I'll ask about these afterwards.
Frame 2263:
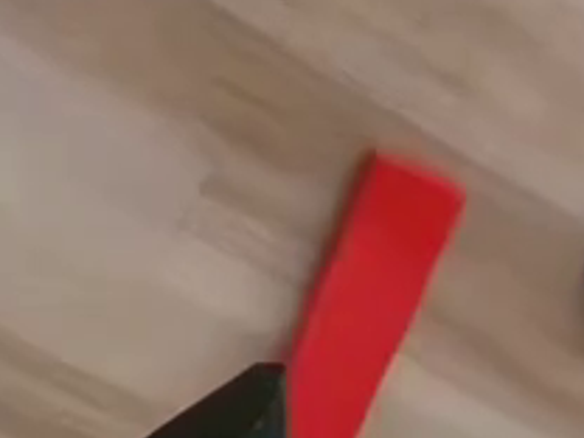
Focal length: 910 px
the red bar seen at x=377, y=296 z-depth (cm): 26.0
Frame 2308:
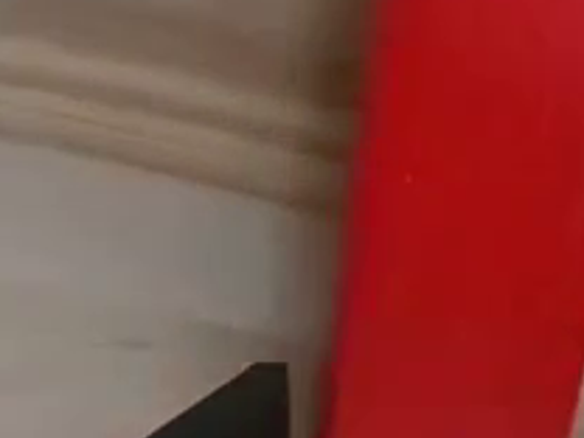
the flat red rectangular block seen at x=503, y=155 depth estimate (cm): 9.3
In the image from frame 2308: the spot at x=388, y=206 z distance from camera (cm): 9.5
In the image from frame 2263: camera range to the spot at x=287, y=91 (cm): 26.3
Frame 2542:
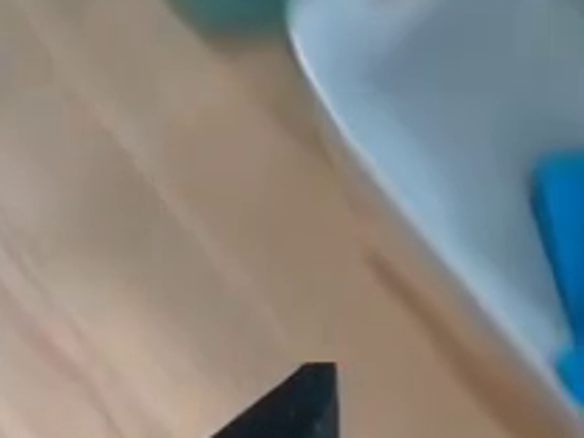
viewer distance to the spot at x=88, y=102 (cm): 36.2
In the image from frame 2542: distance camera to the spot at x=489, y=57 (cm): 36.2
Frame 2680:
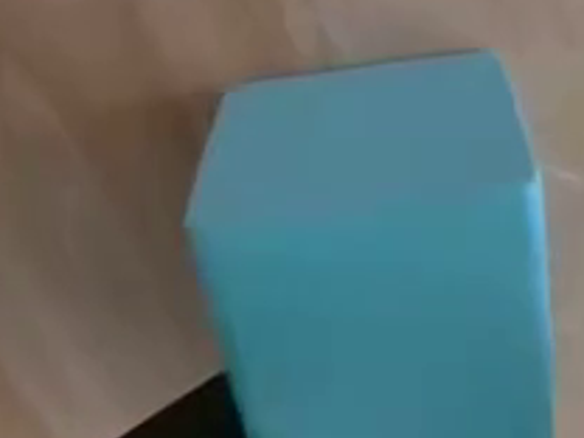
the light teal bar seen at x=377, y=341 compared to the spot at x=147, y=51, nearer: light teal bar seen at x=377, y=341
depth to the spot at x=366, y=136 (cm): 8.7
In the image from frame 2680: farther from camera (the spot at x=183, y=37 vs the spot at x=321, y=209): spot at x=183, y=37
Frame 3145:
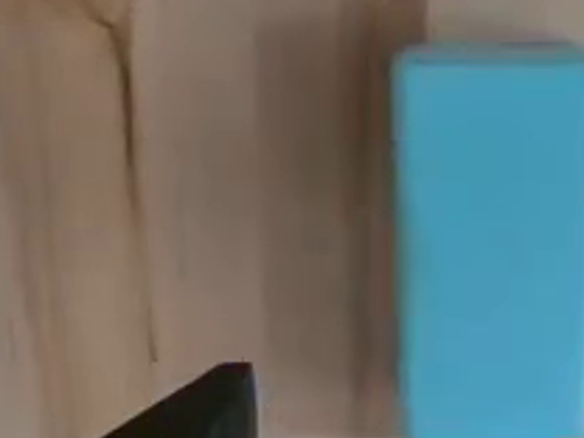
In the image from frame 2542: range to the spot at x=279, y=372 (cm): 32.5
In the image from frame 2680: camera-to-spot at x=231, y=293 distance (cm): 8.0
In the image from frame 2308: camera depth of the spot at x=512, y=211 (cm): 9.5
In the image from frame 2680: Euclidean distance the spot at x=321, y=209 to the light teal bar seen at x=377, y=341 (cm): 1.4
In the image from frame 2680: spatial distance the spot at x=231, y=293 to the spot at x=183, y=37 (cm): 3.5
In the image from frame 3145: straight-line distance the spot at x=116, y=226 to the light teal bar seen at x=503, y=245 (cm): 6.6
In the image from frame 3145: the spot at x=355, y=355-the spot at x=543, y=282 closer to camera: spot at x=543, y=282
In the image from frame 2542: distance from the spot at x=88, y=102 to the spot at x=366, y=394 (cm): 15.5
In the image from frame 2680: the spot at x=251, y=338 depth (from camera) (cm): 8.2
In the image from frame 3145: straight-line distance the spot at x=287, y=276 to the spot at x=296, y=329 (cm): 1.0
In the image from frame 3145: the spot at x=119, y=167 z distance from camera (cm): 15.4
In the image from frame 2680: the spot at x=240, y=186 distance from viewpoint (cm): 8.3
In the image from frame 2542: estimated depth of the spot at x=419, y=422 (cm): 31.8
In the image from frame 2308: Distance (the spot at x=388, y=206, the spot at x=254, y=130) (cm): 2.2
